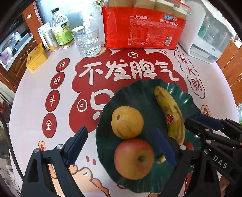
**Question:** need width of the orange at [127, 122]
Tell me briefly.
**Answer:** About 51 millimeters, judging by the image.

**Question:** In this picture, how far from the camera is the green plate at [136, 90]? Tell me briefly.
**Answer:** About 187 millimeters.

